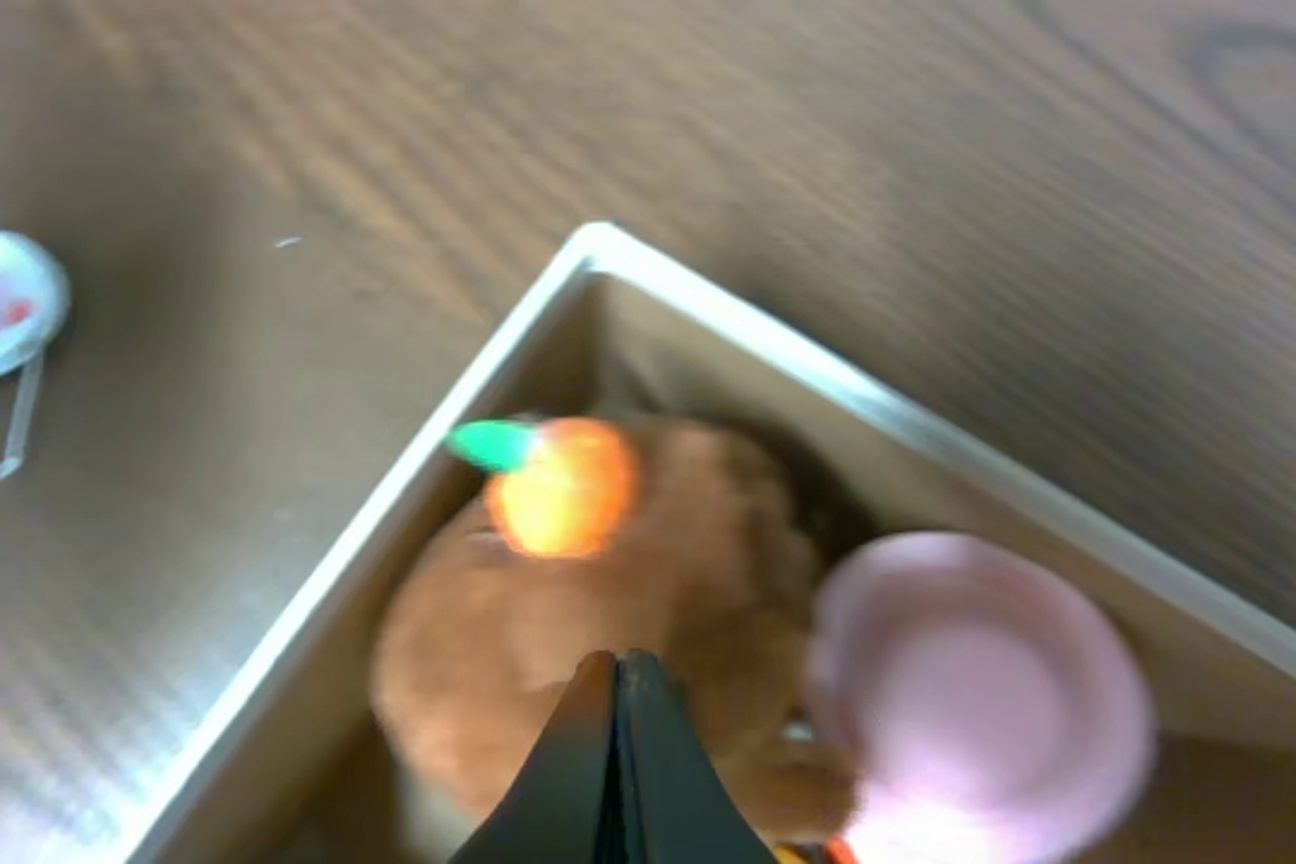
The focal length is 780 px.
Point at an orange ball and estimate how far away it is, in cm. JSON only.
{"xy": [558, 502], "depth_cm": 11.7}
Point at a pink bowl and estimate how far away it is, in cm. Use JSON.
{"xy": [980, 692], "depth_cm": 15.2}
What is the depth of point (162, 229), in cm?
26.3
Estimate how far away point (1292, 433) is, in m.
0.245
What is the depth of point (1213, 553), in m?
0.235
